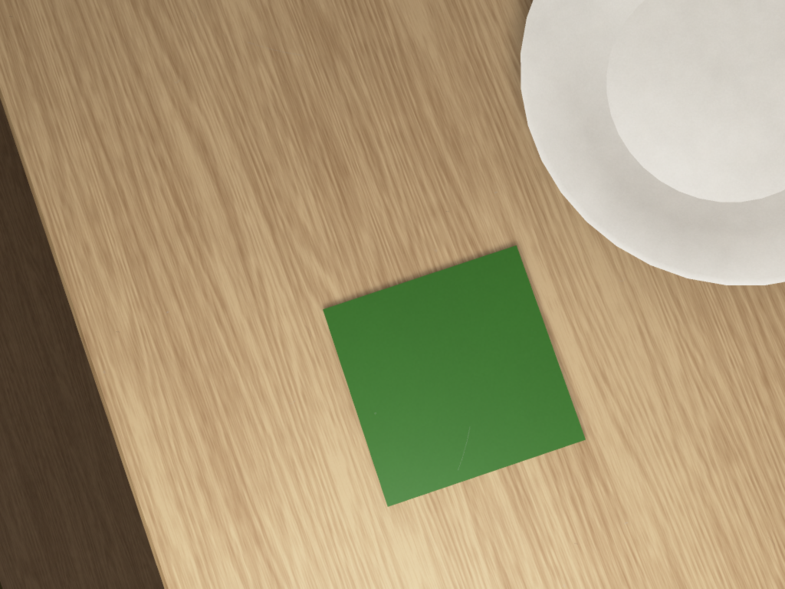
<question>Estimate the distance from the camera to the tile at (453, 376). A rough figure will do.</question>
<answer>About 0.58 m</answer>
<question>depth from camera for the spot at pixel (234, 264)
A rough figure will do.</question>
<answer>About 0.59 m</answer>
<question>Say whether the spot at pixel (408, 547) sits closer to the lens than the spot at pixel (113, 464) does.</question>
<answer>Yes</answer>
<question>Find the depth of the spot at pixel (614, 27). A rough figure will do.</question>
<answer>About 0.60 m</answer>
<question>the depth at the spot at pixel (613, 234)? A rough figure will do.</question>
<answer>About 0.56 m</answer>
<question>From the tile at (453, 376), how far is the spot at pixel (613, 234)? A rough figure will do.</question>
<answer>About 0.10 m</answer>
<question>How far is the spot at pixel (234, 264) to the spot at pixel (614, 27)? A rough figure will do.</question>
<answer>About 0.21 m</answer>
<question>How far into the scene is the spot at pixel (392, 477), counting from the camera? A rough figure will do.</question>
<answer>About 0.57 m</answer>
